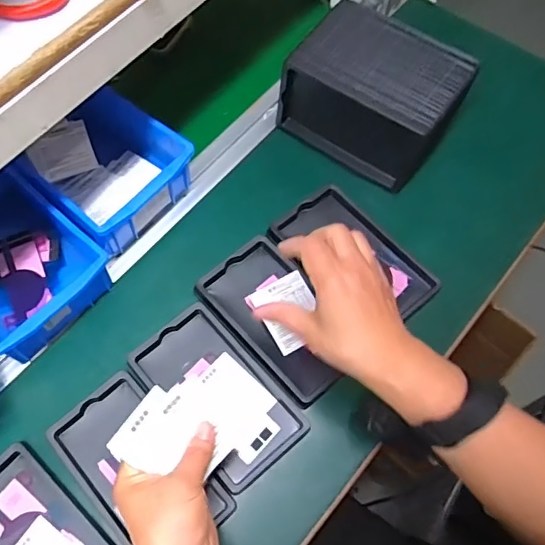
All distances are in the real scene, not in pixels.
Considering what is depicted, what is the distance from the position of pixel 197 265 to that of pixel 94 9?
0.880 feet

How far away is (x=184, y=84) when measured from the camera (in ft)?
2.223

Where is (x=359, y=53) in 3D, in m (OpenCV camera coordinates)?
(0.081, -0.211, 0.518)

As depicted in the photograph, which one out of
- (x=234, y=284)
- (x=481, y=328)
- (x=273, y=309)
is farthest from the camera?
(x=481, y=328)

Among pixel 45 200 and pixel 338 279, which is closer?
pixel 338 279

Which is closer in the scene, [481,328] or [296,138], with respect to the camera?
[296,138]

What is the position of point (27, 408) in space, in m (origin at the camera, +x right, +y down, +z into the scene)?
(-0.233, 0.129, 0.442)

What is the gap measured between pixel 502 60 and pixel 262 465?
619mm

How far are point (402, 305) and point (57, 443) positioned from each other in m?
0.359

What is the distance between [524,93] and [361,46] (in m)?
0.321

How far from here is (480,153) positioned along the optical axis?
2.621 feet

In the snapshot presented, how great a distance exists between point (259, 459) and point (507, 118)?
59.7cm

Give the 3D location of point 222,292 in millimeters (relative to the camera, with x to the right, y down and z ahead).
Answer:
(-53, 22, 508)

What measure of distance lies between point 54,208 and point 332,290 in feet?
0.905

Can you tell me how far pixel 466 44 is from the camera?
2.396 ft

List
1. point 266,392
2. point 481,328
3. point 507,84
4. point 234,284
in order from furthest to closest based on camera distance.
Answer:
1. point 481,328
2. point 507,84
3. point 234,284
4. point 266,392

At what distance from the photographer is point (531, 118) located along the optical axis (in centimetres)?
73.7

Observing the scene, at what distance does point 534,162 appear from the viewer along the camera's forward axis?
75.8cm

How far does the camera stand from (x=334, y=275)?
1.277 feet

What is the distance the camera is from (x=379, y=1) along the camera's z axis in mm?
657

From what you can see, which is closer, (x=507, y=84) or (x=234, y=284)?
(x=234, y=284)

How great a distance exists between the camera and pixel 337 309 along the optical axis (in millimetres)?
388

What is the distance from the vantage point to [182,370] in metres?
0.474
